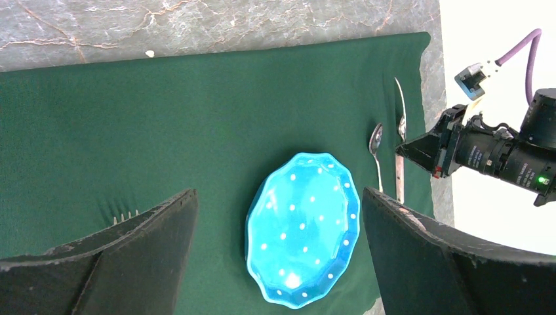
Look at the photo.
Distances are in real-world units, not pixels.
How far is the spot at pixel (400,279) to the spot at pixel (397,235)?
0.6 in
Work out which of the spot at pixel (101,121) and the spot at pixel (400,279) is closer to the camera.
The spot at pixel (400,279)
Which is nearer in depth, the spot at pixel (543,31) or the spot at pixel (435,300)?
The spot at pixel (435,300)
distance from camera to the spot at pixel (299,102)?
14.3 in
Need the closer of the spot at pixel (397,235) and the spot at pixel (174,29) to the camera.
The spot at pixel (397,235)
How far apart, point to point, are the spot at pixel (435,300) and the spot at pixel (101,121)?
9.9 in
